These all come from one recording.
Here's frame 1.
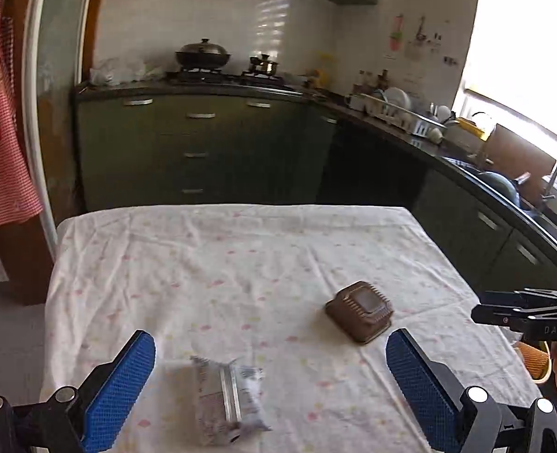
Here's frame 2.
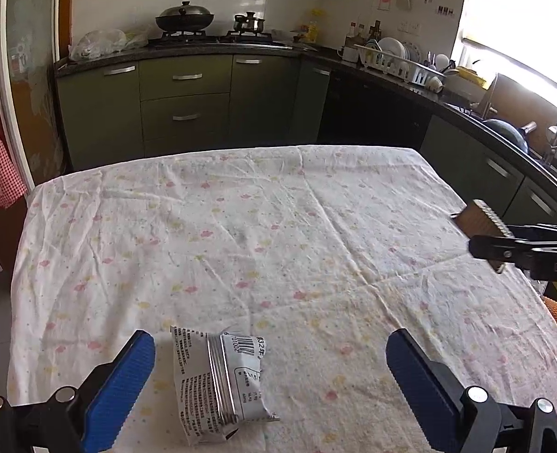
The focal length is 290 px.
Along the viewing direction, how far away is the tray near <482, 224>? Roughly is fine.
8 inches
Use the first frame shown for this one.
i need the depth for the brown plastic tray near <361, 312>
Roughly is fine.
11 inches
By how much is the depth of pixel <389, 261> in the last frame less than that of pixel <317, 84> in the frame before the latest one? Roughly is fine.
67 inches
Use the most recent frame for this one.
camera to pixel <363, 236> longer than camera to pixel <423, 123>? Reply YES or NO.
NO
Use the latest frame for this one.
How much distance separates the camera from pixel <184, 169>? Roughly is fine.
13 inches
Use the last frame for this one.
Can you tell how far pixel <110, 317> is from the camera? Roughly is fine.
7 inches
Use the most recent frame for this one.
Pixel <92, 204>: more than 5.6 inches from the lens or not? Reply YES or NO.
YES
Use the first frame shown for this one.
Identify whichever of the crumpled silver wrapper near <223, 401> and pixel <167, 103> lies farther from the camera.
Pixel <167, 103>
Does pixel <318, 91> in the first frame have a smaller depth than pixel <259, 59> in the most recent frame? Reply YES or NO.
NO
